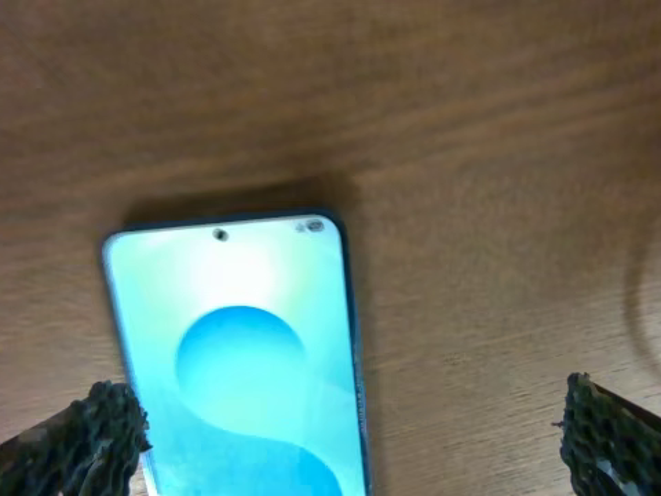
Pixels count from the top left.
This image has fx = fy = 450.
> depth of pixel x=307, y=127
Report lengths in meters. Leave out the unit.
0.142
> depth of pixel x=580, y=93
Report lengths in meters. Leave out the unit.
0.139
> depth of pixel x=517, y=423
Report lengths in meters. Leave out the unit.
0.163
> depth of pixel x=481, y=163
Report lengths in meters. Leave out the unit.
0.144
> depth of pixel x=380, y=352
Report lengths in meters. Leave out the unit.
0.158
> depth of pixel x=579, y=368
Report lengths in meters. Leave out the unit.
0.159
> Looking at this photo, what's the depth of pixel x=554, y=80? Report lengths in meters. Leave out the unit.
0.138
> Work out how far pixel x=517, y=423 is from pixel x=307, y=127. Report lengths in meters. Leave out the unit.
0.131
